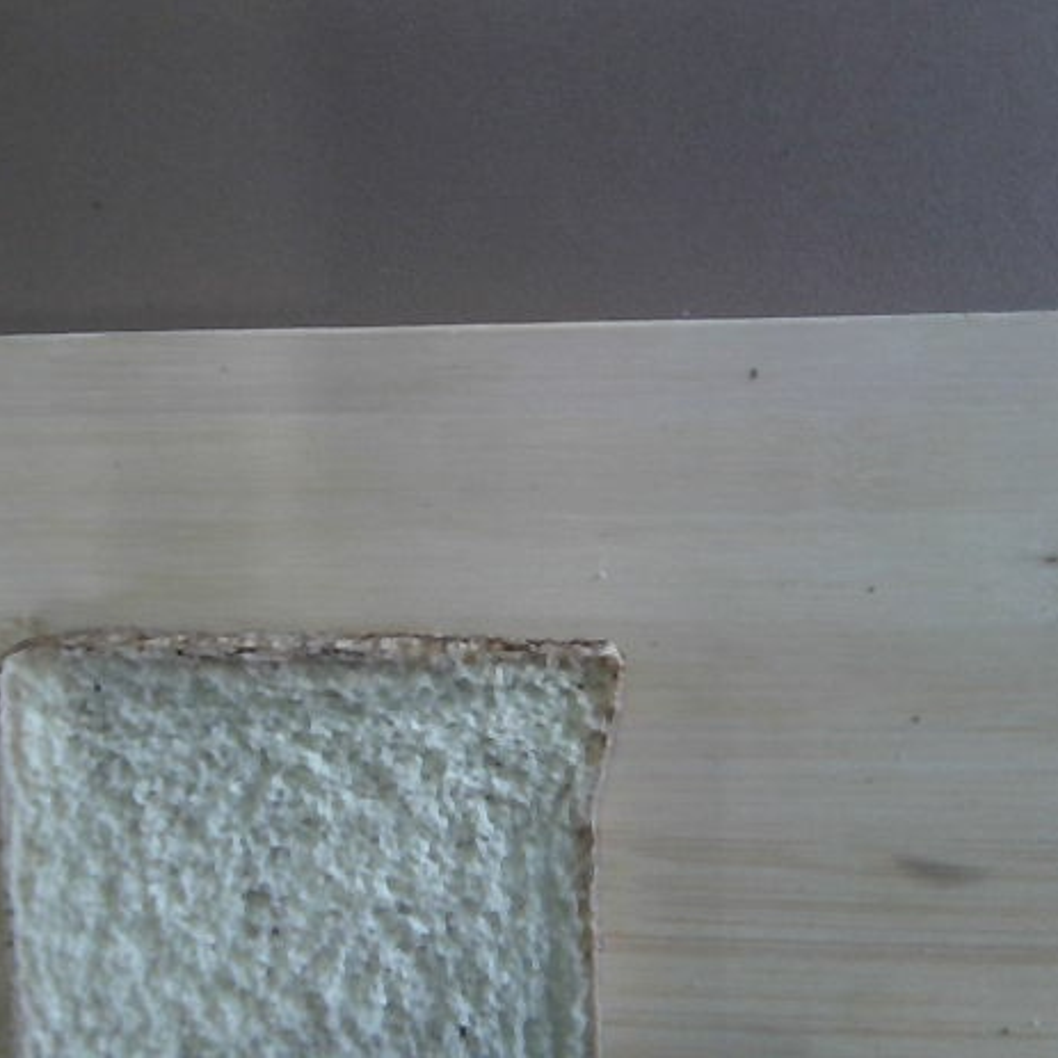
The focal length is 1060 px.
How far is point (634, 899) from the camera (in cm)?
19.4
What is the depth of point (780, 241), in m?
0.205
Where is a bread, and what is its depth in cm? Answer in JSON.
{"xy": [282, 842], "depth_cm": 19.1}
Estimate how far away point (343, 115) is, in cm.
21.3
